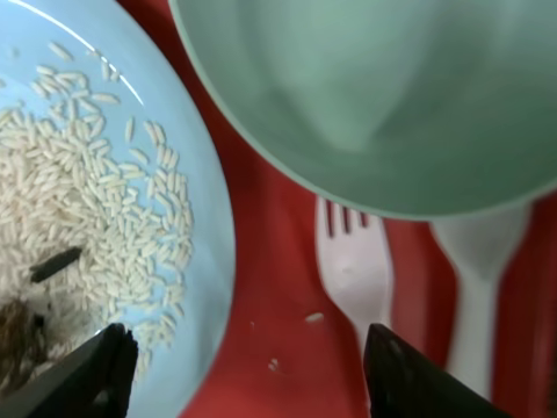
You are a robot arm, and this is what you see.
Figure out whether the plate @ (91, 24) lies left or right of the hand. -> left
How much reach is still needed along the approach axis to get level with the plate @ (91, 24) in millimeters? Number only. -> 56
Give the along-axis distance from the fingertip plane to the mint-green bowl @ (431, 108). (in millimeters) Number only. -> 60
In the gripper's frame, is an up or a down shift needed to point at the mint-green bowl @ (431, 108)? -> up
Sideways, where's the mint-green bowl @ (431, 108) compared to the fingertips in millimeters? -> right by 63
